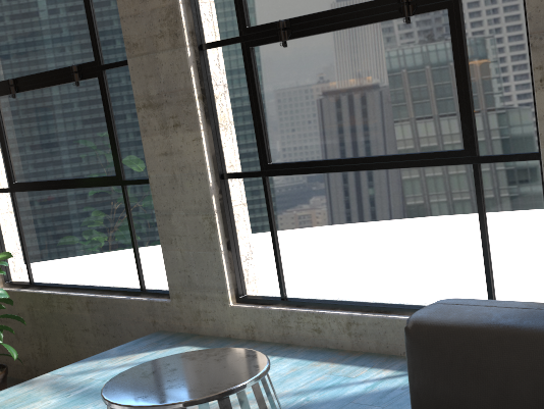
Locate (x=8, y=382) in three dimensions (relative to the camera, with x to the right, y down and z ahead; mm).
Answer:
(-1745, 1187, 6078)

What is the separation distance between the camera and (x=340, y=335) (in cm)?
404

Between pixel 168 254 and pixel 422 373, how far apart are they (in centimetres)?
309

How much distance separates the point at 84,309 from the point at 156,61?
5.54 ft

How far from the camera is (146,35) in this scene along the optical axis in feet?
14.9

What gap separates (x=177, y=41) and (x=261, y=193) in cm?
83

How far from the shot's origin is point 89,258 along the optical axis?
213 inches

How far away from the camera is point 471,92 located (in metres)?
3.43

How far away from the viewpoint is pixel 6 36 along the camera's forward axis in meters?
5.53

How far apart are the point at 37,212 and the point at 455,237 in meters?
3.03

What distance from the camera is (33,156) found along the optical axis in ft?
18.4

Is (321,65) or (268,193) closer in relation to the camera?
(321,65)

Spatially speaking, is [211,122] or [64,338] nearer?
[211,122]

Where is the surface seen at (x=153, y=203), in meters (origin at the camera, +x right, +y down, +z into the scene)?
(-0.62, 0.00, 4.78)

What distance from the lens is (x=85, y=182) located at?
5267 millimetres

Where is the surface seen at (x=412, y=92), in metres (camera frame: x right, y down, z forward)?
(0.56, -0.45, 3.61)

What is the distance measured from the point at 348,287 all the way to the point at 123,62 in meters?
1.75

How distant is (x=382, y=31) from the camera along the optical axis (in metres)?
3.66

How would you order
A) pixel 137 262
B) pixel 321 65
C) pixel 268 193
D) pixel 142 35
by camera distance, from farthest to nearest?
pixel 137 262 → pixel 142 35 → pixel 268 193 → pixel 321 65

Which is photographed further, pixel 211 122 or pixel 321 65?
pixel 211 122

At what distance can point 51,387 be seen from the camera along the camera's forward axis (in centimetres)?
420

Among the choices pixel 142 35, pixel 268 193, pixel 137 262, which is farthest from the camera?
pixel 137 262

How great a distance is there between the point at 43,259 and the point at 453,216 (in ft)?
10.1
